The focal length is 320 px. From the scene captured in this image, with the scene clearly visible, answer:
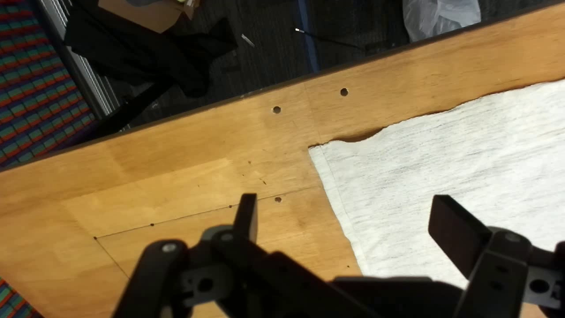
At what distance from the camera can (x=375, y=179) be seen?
0.43 meters

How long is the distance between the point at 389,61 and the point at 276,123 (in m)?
0.15

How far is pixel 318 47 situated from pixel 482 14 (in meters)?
0.58

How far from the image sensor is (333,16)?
3.868ft

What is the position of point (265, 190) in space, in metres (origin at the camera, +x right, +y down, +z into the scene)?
(-0.025, 0.040, 0.453)

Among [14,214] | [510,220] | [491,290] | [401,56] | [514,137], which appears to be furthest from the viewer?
[14,214]

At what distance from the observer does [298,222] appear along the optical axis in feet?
1.58

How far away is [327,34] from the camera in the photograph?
1213mm

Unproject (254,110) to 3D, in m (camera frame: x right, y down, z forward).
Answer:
(-0.035, -0.061, 0.391)

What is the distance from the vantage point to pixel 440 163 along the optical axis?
408 millimetres

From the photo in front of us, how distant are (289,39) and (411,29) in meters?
0.43

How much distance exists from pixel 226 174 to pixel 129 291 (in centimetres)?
35.9

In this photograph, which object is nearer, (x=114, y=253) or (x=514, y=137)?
(x=514, y=137)

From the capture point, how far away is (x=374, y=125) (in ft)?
1.27

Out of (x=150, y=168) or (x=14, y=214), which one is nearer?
(x=150, y=168)

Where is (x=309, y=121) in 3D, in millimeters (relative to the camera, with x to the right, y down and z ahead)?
(32, -48, 392)

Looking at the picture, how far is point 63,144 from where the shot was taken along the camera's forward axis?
1.15 m

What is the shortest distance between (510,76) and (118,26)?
119.9 centimetres

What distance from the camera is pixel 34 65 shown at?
43.29 inches

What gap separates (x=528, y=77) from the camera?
34.7 centimetres

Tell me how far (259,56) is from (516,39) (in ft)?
3.43

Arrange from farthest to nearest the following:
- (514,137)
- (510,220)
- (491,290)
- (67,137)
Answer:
(67,137)
(510,220)
(514,137)
(491,290)

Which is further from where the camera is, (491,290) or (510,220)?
(510,220)
